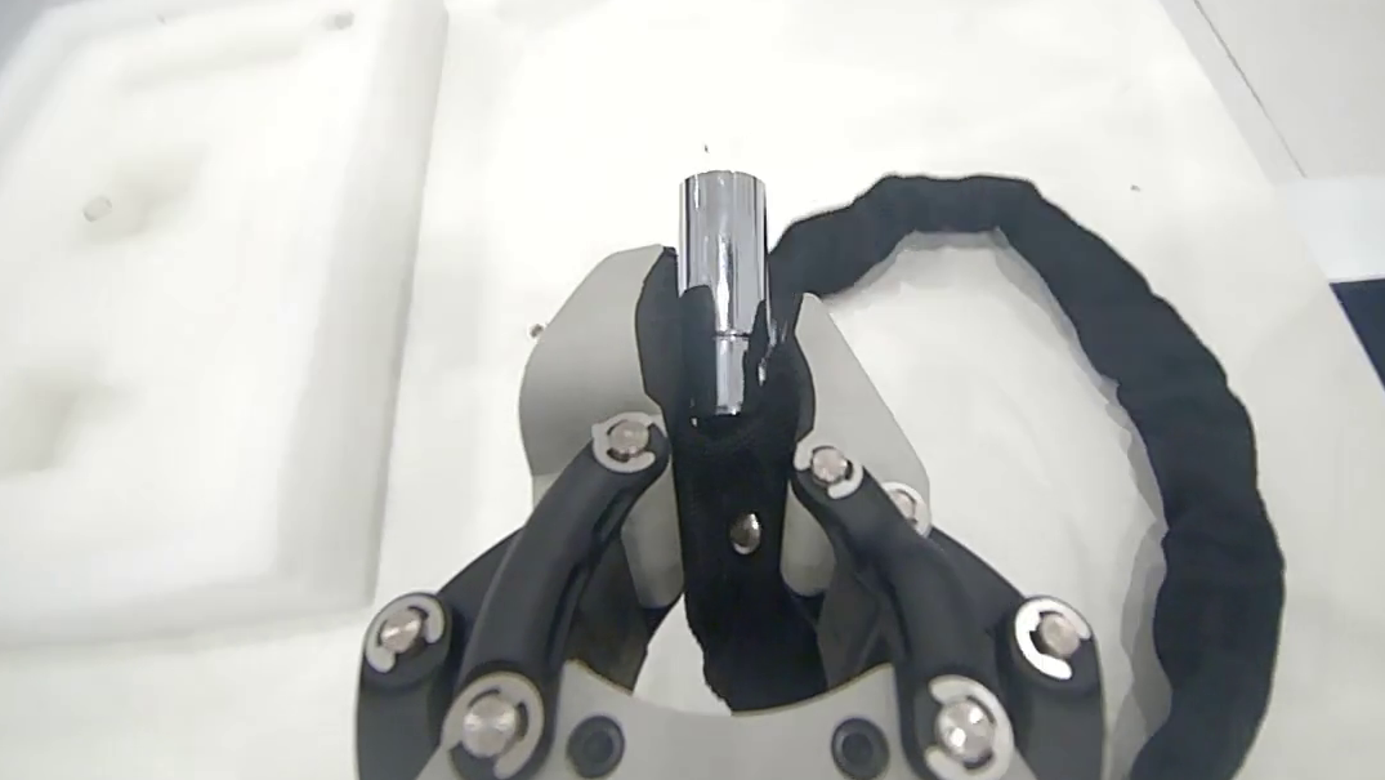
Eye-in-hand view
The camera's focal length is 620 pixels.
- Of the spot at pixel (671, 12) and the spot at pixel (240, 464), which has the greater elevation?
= spot at pixel (240, 464)
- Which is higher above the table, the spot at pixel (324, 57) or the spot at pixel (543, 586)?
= spot at pixel (543, 586)
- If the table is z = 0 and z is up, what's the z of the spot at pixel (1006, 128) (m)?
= 0.000
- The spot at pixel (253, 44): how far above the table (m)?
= 0.026
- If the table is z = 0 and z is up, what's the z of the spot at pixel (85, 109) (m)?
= 0.026
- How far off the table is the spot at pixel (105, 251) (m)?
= 0.025
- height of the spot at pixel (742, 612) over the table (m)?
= 0.067
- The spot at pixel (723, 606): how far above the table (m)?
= 0.067
